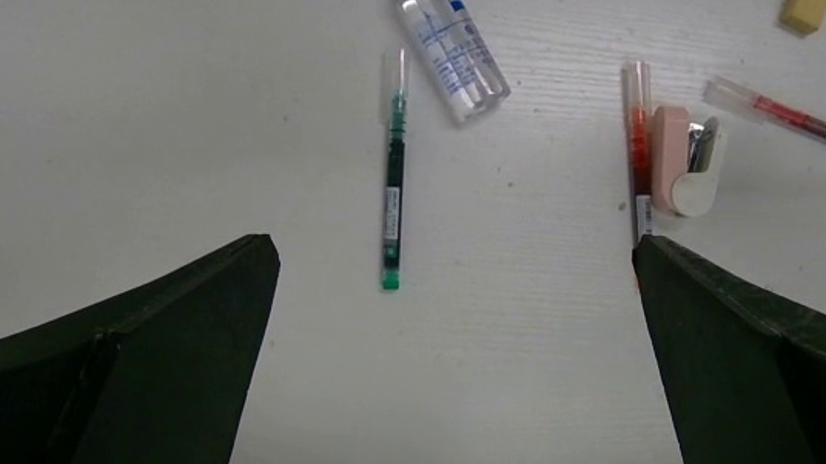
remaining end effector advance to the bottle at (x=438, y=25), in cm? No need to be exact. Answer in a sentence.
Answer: Along the gripper's pointing direction, the bottle at (x=438, y=25) lies ahead of the fingertips by 20 cm.
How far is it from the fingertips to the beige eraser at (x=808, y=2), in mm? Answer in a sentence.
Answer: The straight-line distance between the gripper tips and the beige eraser at (x=808, y=2) is 346 mm.
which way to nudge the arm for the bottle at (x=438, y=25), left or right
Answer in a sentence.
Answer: In the photo, the bottle at (x=438, y=25) is found to the left of the gripper.
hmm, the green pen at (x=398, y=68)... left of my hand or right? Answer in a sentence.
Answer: Compared with the jaws, the green pen at (x=398, y=68) is off to the left.
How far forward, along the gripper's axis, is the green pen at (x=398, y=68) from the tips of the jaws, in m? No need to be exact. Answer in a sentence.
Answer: The gripper's remaining advance to be level with the green pen at (x=398, y=68) is 0.20 m.
